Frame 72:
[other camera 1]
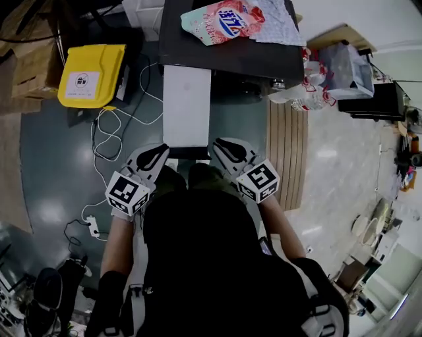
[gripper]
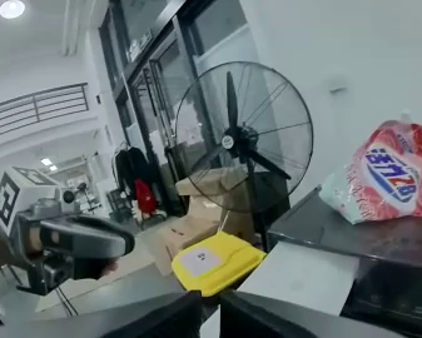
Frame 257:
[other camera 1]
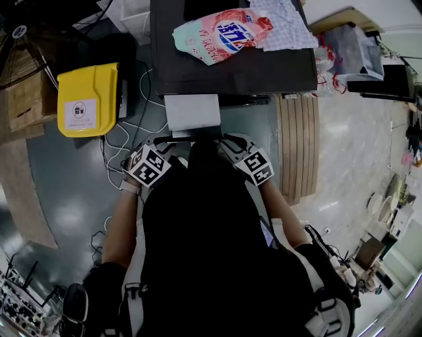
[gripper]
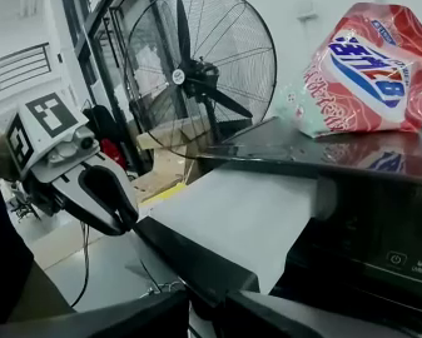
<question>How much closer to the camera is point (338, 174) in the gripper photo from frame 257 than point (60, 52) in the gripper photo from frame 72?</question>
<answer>3.39 m</answer>
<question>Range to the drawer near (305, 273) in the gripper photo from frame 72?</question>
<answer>About 0.29 m</answer>
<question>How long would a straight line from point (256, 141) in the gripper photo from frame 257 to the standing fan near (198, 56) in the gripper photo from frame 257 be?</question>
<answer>About 0.71 m</answer>
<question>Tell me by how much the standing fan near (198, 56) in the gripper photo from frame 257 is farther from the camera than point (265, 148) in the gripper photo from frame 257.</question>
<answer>About 0.56 m</answer>
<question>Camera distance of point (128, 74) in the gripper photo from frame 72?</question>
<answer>About 2.90 m</answer>
